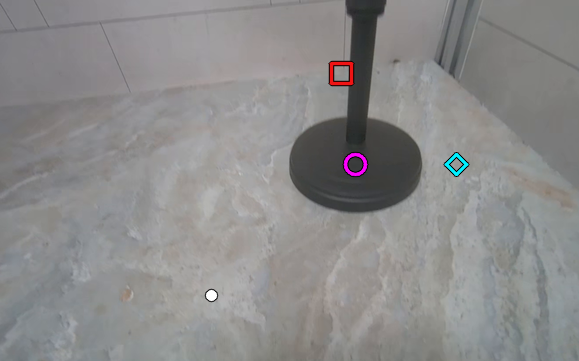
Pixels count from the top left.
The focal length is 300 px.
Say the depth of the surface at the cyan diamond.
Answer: 10.2 in.
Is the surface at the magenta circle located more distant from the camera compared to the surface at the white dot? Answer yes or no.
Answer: Yes.
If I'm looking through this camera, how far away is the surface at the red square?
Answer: 16.5 in.
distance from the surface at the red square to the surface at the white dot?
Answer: 13.0 in.
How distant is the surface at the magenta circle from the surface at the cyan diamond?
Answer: 3.8 in.
